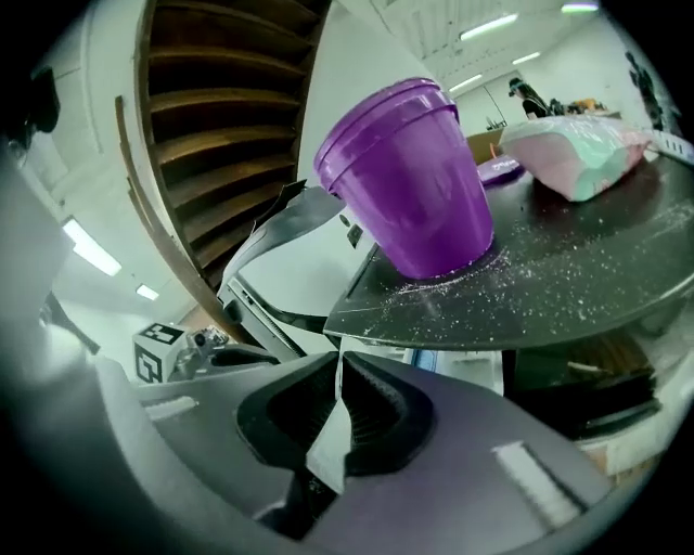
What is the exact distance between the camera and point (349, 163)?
0.397ft

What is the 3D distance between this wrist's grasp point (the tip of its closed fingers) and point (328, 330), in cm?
10.6

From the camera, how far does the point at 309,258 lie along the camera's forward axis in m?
0.428

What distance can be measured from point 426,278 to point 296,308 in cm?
41.0

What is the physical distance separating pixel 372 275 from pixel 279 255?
0.278 metres

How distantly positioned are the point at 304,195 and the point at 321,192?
3.59 inches

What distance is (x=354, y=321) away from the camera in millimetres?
188

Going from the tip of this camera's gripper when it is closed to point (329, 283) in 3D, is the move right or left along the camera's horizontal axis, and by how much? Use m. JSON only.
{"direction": "left", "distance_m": 0.037}

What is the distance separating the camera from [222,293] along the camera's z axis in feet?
1.881

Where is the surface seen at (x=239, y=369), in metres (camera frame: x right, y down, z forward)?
(-0.128, 0.117, 0.162)

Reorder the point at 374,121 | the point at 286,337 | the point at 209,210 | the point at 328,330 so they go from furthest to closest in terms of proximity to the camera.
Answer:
1. the point at 209,210
2. the point at 286,337
3. the point at 328,330
4. the point at 374,121

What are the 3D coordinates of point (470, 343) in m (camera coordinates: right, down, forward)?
(0.081, 0.046, 0.086)

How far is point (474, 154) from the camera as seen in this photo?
608 mm

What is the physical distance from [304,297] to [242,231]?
132.7cm

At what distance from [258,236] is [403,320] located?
44.6cm

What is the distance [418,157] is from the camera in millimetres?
97

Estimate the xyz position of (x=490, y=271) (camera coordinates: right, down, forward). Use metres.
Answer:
(0.126, -0.001, 0.114)

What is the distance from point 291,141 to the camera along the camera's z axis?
49.32 inches

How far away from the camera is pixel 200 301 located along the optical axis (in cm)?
103.8

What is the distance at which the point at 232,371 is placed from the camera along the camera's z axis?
0.518 ft

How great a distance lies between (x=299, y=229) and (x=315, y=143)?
1365 mm

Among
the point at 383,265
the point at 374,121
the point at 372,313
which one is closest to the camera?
the point at 374,121

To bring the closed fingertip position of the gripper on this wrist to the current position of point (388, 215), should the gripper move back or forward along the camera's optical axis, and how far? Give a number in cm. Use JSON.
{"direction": "forward", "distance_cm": 3.4}

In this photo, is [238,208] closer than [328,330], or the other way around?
[328,330]

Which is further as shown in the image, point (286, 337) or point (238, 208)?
point (238, 208)

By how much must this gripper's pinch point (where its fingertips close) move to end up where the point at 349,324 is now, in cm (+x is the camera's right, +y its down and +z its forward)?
(1.3, 0.8, 8.1)

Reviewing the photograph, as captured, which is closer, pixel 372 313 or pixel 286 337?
pixel 372 313
